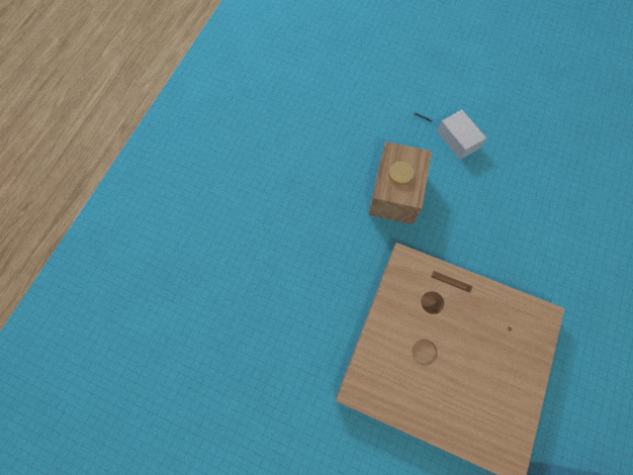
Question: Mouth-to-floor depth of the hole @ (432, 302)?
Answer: ~22 millimetres

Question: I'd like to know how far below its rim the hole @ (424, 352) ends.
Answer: ~6 millimetres

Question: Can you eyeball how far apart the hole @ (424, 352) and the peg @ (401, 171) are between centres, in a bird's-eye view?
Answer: ~189 millimetres

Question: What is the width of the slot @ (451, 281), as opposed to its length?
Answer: ~8 millimetres

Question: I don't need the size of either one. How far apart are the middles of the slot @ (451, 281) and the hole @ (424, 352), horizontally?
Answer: ~81 millimetres

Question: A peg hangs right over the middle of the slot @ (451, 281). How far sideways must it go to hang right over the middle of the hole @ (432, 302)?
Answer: ~32 millimetres

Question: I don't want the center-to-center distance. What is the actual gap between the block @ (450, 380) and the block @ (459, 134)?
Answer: ~143 millimetres

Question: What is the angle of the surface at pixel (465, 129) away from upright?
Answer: ~90 deg

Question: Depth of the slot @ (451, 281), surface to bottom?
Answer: ~11 millimetres

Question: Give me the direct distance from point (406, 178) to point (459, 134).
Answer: ~112 millimetres

